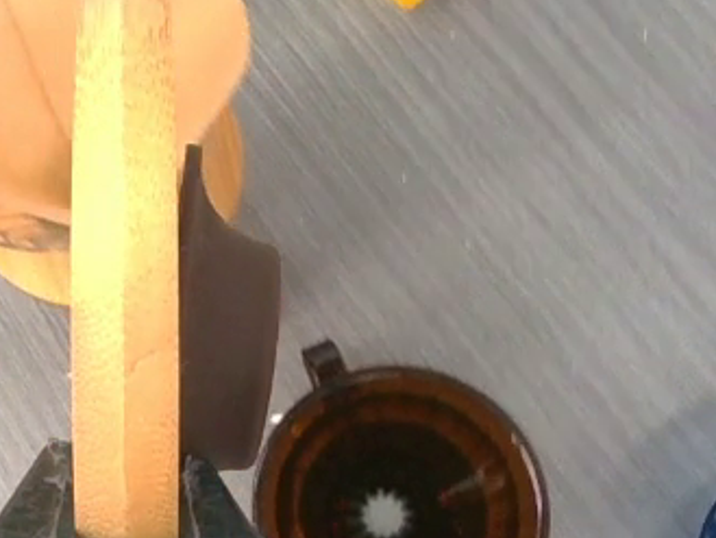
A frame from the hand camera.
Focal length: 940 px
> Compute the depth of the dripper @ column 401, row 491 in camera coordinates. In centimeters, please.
I'd say 40.1 cm.
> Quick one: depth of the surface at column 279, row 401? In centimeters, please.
The surface at column 279, row 401 sits about 43.9 cm away.
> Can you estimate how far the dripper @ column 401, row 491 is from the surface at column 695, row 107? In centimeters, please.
About 23.0 cm.
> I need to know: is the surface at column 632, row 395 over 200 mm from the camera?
yes
